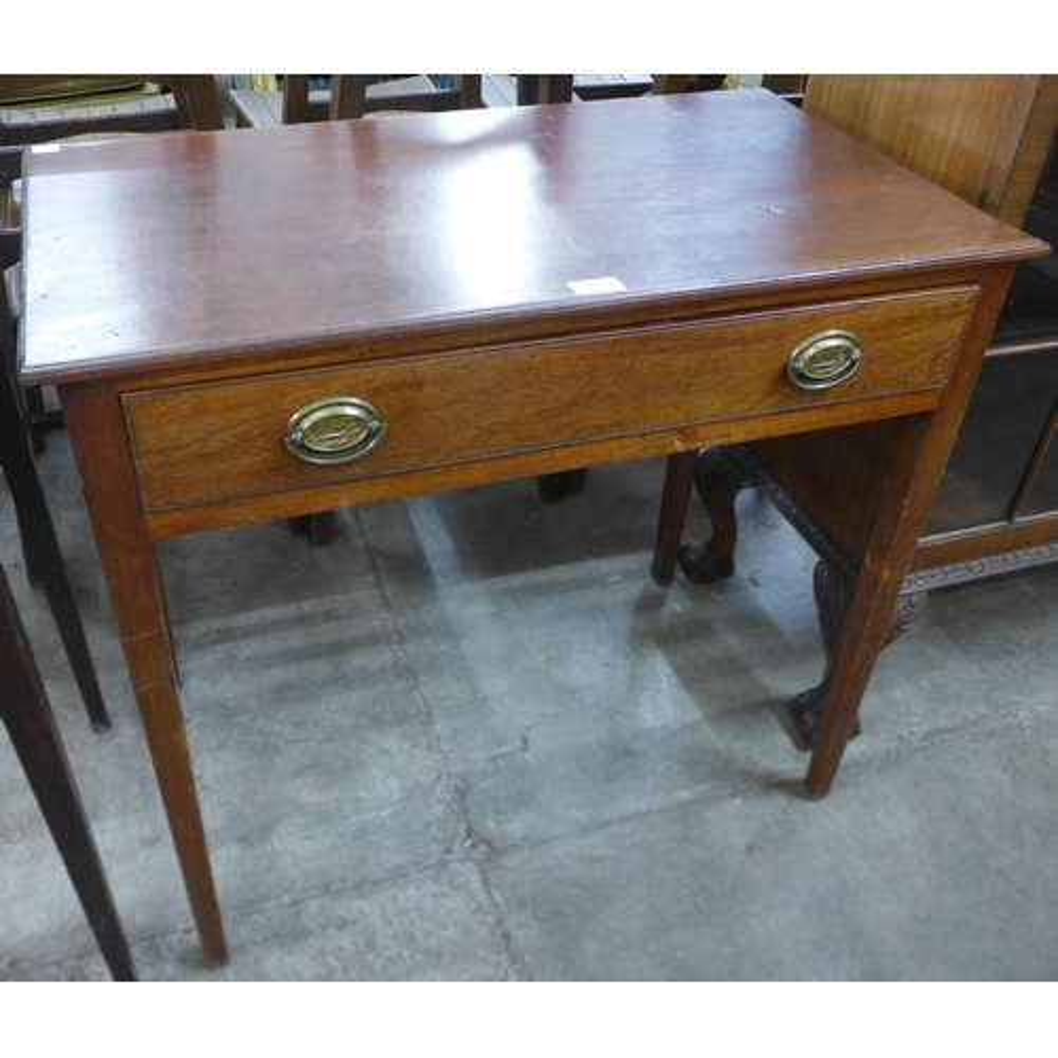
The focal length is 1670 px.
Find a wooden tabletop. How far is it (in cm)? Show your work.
Location: (455, 225)
Endpoints: (32, 259), (1031, 242)
Apparent size = √((1031 - 32)² + (259 - 242)²) = 999 px
True size ≈ 86.1 cm
Distance = focal length × true size / apparent size = 1670 × 86.1 / 999 = 143.9 cm
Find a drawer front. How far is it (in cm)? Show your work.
Location: (532, 396)
Endpoints: (138, 453), (957, 333)
Apparent size = √((957 - 138)² + (453 - 333)²) = 828 px
True size ≈ 67.9 cm
Distance = focal length × true size / apparent size = 1670 × 67.9 / 828 = 136.9 cm
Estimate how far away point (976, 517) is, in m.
1.851
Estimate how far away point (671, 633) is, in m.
2.102
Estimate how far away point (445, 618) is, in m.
2.109
